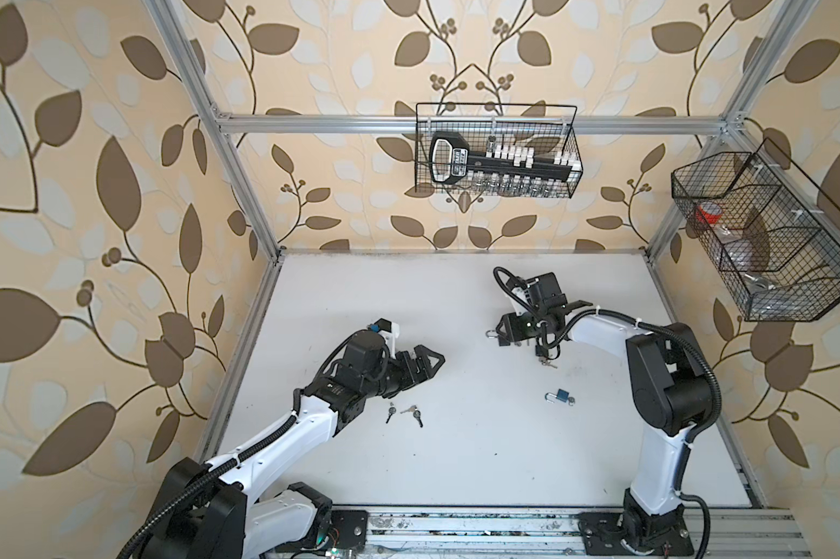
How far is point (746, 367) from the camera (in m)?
0.900
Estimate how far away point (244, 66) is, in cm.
86.4
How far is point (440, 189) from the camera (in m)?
1.134
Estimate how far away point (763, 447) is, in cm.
84.0
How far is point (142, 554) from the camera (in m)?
0.423
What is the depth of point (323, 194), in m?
1.115
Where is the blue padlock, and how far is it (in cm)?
(559, 396), 92.9 cm
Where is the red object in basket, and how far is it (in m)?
(707, 211), 0.888 m
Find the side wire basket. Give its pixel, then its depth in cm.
(785, 253), 74.3 cm
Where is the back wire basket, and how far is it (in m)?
(492, 150), 0.835 m
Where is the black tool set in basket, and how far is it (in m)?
(451, 159), 0.860 m
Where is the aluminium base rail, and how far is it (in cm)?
(408, 546), 74.3 cm
